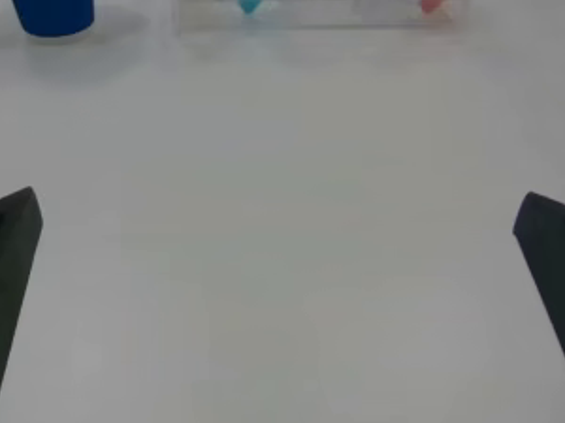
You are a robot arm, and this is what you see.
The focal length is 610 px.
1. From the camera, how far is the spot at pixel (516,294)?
302 mm
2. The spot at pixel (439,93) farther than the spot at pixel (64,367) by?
188 mm
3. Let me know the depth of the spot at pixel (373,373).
264 mm
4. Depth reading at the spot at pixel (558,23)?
536 mm
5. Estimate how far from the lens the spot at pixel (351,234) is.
328 mm
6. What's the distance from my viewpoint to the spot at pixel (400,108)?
424 mm
